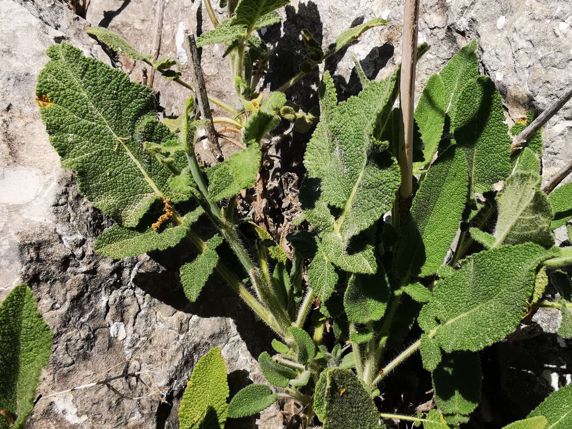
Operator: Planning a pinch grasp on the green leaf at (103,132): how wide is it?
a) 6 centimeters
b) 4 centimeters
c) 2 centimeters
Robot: a
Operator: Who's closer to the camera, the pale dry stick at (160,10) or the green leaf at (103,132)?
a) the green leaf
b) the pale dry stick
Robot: a
